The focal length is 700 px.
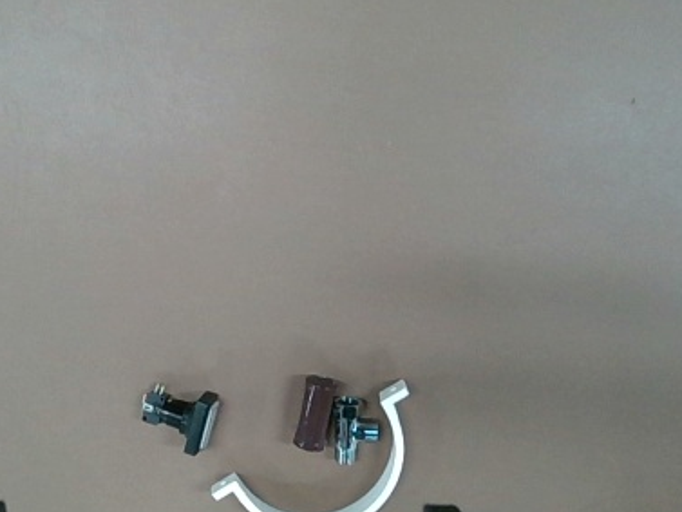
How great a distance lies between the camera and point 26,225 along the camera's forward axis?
58.7 cm

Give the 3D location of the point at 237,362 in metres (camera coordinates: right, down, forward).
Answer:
(-0.093, 0.096, 0.619)

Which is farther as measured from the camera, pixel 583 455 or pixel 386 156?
pixel 583 455

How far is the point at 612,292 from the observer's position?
641mm

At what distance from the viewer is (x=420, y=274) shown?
2.046 feet

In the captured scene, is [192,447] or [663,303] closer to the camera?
[192,447]

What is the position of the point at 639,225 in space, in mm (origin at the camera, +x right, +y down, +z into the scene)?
(254, -26, 635)

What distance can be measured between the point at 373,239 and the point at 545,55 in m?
0.207

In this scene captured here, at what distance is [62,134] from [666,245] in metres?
0.529

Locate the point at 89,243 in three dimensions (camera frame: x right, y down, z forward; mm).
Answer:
(-220, -11, 594)

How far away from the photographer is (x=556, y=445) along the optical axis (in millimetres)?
655

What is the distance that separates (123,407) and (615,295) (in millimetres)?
448

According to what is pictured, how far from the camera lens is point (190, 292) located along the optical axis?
0.608 metres

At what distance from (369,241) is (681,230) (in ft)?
0.878

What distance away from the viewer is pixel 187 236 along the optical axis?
1.971ft

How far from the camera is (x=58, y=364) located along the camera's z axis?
605mm

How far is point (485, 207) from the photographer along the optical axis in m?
0.621

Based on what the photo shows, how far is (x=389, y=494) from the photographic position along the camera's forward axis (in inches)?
25.45

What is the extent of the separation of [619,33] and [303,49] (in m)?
0.261

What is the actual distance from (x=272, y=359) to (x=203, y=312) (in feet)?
0.244

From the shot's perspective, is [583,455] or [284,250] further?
[583,455]
